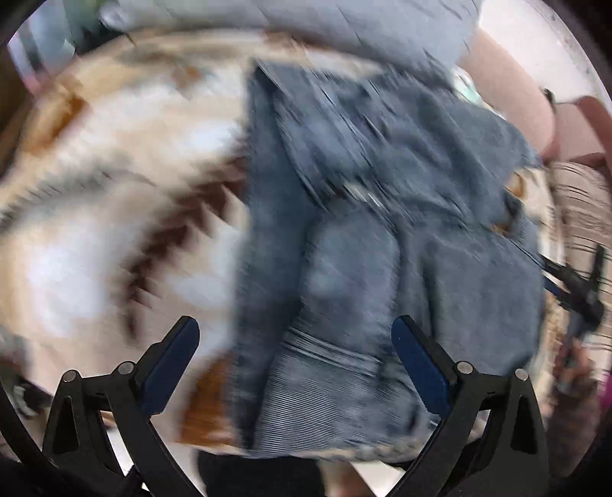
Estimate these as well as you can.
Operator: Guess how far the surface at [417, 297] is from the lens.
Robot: 15.2 centimetres from the camera.
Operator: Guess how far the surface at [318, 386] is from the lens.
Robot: 12.8 centimetres from the camera.
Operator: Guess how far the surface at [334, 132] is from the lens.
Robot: 19.3 centimetres from the camera.
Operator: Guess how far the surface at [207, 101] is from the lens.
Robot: 18.9 centimetres from the camera.
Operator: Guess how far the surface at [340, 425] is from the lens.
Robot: 12.5 centimetres from the camera.
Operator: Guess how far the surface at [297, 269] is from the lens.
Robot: 15.2 centimetres from the camera.
